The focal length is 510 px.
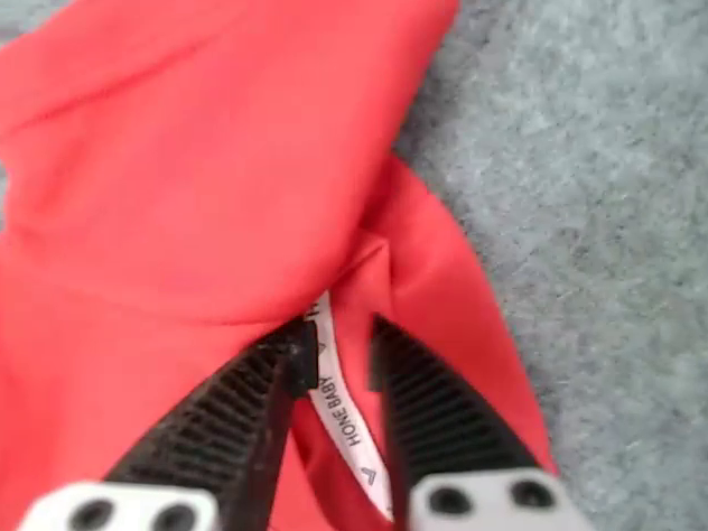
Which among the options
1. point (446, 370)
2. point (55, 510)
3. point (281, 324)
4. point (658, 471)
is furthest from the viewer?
point (658, 471)

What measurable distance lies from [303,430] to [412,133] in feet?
0.28

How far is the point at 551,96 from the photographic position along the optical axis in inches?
4.84

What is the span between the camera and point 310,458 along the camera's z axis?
0.14 metres

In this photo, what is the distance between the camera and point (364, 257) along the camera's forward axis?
0.418ft

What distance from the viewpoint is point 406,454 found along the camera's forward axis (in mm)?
87

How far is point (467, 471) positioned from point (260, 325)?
0.07 metres

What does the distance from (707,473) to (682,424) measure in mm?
21

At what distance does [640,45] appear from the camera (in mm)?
118

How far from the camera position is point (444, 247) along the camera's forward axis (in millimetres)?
129

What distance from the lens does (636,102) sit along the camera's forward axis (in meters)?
0.12

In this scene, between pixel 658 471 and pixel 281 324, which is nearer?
pixel 281 324

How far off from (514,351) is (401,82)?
0.244 feet

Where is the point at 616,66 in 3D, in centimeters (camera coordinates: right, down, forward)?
(6.1, -4.7, 12.0)

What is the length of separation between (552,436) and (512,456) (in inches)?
3.16

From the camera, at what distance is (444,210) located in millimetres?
129

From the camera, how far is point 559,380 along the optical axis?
148 mm

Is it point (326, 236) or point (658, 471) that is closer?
point (326, 236)

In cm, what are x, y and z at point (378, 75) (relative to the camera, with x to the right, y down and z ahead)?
(0.5, -4.0, 10.8)

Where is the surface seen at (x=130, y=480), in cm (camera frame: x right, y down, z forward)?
(-3.5, 3.4, 8.0)

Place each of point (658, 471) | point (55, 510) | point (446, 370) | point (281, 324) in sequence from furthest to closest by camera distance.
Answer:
point (658, 471)
point (281, 324)
point (446, 370)
point (55, 510)

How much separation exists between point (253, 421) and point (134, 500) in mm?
25
